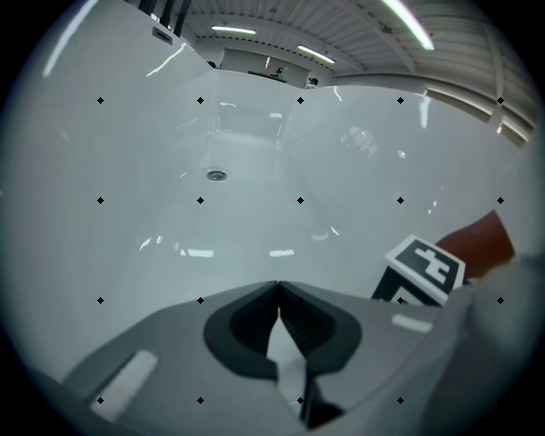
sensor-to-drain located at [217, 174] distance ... 42.4 cm
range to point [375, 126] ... 27.8 cm
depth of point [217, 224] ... 29.1 cm
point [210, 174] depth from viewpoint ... 41.4 cm
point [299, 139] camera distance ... 65.1 cm
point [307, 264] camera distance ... 28.8 cm
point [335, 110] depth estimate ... 42.4 cm
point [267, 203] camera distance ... 39.1 cm
